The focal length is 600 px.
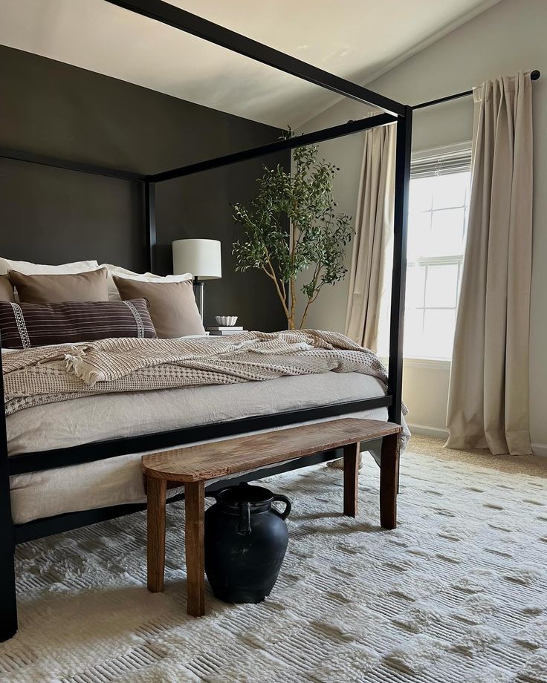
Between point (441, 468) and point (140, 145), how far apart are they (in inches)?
118

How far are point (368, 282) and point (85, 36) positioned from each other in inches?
101

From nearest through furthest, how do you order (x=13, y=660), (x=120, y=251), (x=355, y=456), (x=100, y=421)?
(x=13, y=660) → (x=100, y=421) → (x=355, y=456) → (x=120, y=251)

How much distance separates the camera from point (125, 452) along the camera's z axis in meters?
1.92

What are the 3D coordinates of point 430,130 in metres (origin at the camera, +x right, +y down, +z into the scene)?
(1.15, -1.54, 4.36)

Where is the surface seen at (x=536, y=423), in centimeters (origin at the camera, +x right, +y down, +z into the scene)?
(171, 53, 389)

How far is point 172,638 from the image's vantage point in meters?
1.66

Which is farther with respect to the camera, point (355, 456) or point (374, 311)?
point (374, 311)

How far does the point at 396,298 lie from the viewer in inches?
115

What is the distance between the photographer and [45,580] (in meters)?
2.01

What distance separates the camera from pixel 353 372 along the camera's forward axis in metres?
2.81

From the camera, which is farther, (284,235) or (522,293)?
(284,235)

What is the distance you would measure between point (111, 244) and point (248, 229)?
1048mm

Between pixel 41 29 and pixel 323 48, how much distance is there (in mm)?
1836

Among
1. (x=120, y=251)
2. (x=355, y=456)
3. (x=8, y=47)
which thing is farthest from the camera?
(x=120, y=251)

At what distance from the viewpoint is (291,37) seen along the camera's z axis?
12.9 feet

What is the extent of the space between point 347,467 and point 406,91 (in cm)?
312

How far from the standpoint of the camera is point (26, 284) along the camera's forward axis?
10.2 feet

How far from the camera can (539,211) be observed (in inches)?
150

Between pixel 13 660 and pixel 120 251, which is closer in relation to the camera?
pixel 13 660

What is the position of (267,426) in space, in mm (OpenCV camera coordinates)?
(-25, 337, 2373)

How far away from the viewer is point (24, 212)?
372 centimetres

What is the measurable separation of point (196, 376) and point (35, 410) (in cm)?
58
